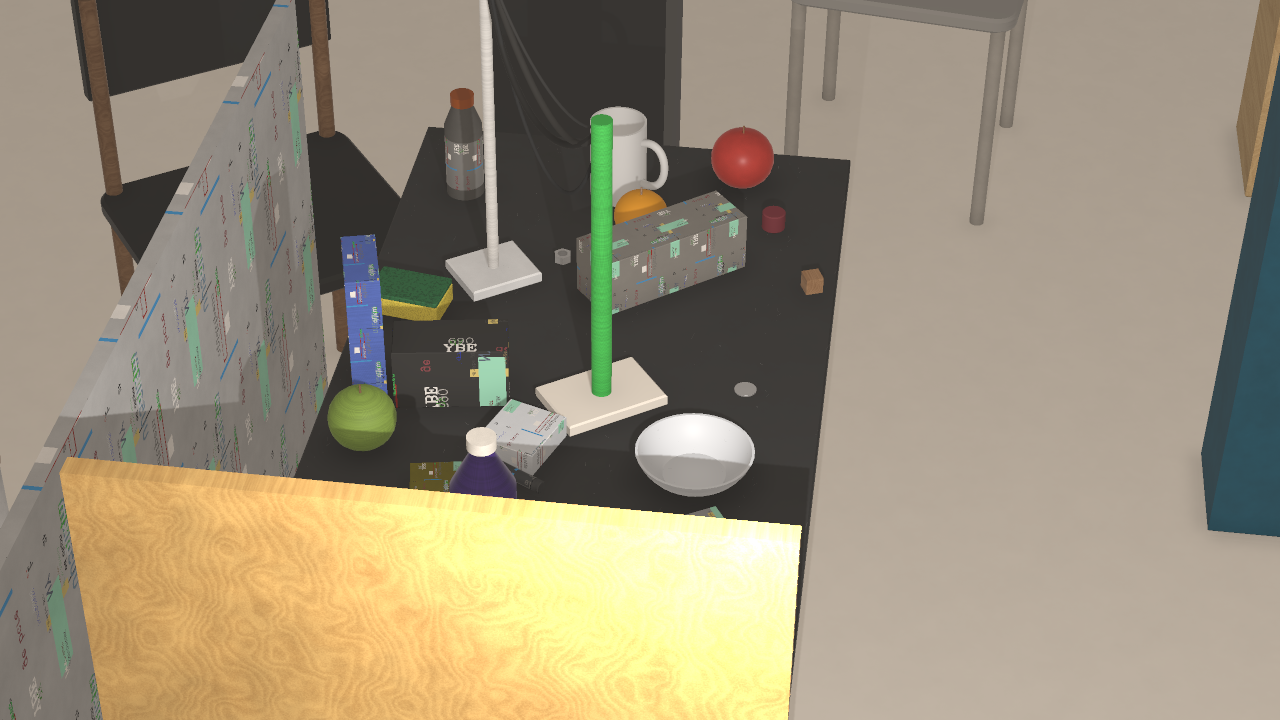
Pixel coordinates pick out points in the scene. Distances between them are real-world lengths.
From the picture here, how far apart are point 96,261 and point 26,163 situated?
401 millimetres

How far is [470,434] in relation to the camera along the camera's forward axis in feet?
7.741

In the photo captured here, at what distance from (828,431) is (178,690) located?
7.559ft

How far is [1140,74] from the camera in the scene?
519.9 cm

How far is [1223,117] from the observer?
5.060 meters

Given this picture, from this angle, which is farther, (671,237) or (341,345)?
(341,345)

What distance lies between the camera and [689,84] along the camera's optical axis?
5.145 m

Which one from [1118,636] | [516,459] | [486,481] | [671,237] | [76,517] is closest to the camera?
[76,517]

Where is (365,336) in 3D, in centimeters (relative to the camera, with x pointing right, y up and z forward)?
(-30.5, 2.6, 266.0)

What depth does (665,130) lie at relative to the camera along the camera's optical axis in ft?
14.189

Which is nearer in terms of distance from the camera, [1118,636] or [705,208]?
[705,208]

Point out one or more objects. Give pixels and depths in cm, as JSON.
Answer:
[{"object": "bowl", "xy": [694, 454], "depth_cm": 265.2}, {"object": "coin", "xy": [745, 389], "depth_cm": 275.0}]

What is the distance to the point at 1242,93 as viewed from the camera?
16.316 ft

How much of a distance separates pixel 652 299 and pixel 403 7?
105.08 inches

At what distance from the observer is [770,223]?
299.8 cm

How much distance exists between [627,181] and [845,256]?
1.657 meters

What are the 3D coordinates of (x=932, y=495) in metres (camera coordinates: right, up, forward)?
(0.496, -0.230, 4.070)

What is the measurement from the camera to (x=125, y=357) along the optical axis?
255.0cm
